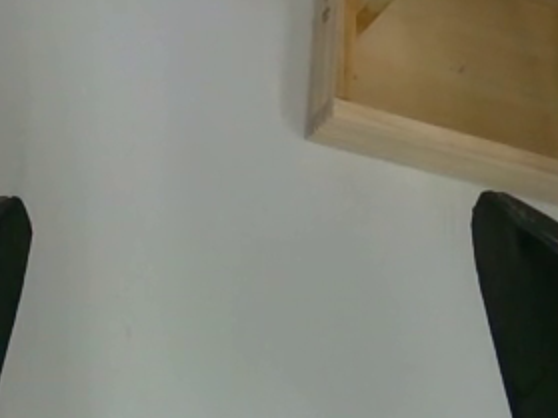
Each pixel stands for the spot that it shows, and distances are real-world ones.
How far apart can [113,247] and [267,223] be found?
120 millimetres

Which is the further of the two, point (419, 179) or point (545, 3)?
point (545, 3)

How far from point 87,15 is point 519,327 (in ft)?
1.757

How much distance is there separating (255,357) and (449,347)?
0.161m

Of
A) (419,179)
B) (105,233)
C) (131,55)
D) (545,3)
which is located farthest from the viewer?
(545,3)

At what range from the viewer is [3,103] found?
55.0 cm

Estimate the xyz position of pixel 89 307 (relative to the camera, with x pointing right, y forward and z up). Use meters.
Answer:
(-0.128, 0.531, -0.065)

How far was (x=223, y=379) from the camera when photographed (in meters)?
0.551

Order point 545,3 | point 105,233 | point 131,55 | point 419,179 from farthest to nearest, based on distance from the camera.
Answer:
point 545,3 → point 419,179 → point 131,55 → point 105,233

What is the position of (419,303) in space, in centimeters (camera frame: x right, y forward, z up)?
(10.9, 63.1, -7.2)

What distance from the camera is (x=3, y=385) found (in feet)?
1.626

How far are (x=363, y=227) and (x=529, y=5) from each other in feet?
1.083

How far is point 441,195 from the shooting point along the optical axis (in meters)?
0.673

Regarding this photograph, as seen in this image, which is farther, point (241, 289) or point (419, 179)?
point (419, 179)

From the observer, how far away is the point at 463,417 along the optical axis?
0.614 m

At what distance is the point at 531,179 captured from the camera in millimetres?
672

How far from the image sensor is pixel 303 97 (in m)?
0.652

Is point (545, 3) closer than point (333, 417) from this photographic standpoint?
No

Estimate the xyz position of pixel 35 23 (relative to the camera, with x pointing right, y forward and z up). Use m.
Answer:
(-0.188, 0.579, 0.142)

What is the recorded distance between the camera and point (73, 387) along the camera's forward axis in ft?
1.680

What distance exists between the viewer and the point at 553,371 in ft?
0.376

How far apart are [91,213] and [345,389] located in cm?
22.1

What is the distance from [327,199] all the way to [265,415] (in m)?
0.173
